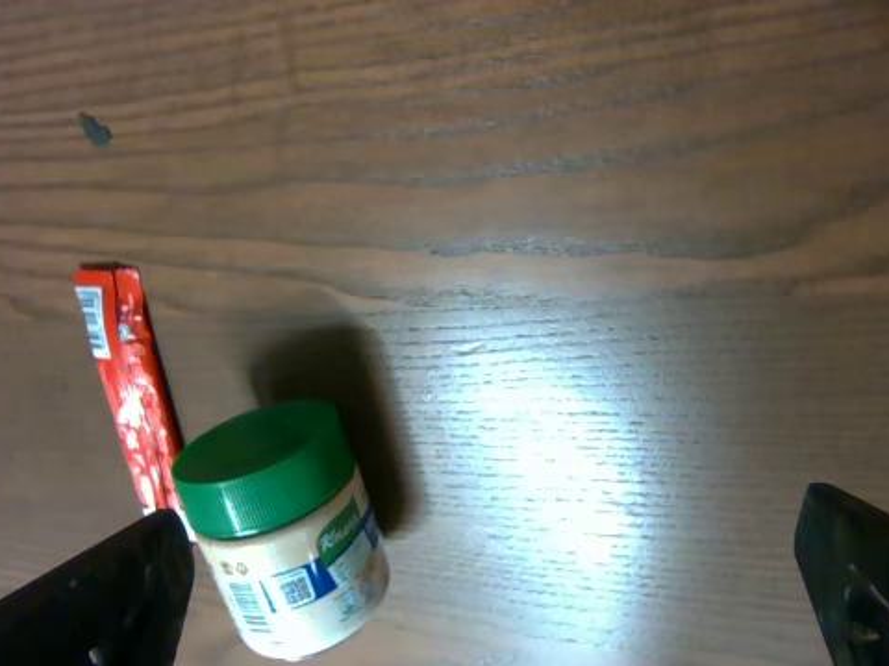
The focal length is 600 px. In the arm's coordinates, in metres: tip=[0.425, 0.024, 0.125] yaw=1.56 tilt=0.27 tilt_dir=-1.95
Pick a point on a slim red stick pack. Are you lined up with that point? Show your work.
Slim red stick pack: at (110, 295)
Spot straight below the gripper: (571, 309)
Error right in the picture ≈ -0.204 m
Error up in the picture ≈ -0.009 m, after correcting for the viewing angle (in raw pixels, the point is above the landing spot)
Picture right, in the arm's axes = (cos(yaw), sin(yaw)) = (cos(1.56), sin(1.56)) = (0.011, 1.000)
Picture up, in the arm's axes = (-sin(yaw), cos(yaw)) = (-1.000, 0.011)
Move = error right · picture right + error up · picture up = -0.204 · (0.011, 1.000) + (-0.009) · (-1.000, 0.011) = (0.007, -0.204) m
Target = tip + move = (0.425, 0.024) + (0.007, -0.204) = (0.432, -0.180) m
Length of the move = √(0.007² + (-0.204)²) = 0.204 m
Lined up (within 0.02 m)? 0.204 ≥ 0.02, so no
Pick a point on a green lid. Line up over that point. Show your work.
Green lid: at (267, 465)
Spot straight below the gripper: (571, 309)
Error right in the picture ≈ -0.097 m
Error up in the picture ≈ -0.050 m
Picture right, in the arm's axes = (cos(yaw), sin(yaw)) = (cos(1.56), sin(1.56)) = (0.011, 1.000)
Picture up, in the arm's axes = (-sin(yaw), cos(yaw)) = (-1.000, 0.011)
Move = error right · picture right + error up · picture up = -0.097 · (0.011, 1.000) + (-0.050) · (-1.000, 0.011) = (0.049, -0.098) m
Target = tip + move = (0.425, 0.024) + (0.049, -0.098) = (0.474, -0.074) m
Length of the move = √(0.049² + (-0.098)²) = 0.110 m
Lined up to begin with (within 0.02 m)? 0.110 ≥ 0.02, so no
